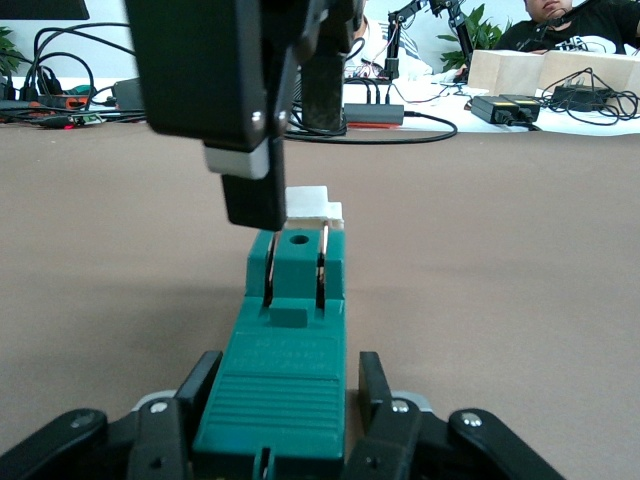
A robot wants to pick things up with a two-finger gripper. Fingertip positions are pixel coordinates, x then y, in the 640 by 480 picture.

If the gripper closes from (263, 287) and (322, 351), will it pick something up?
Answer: No

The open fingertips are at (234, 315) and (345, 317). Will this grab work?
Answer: Yes

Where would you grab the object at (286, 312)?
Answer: [[223, 304], [361, 323]]

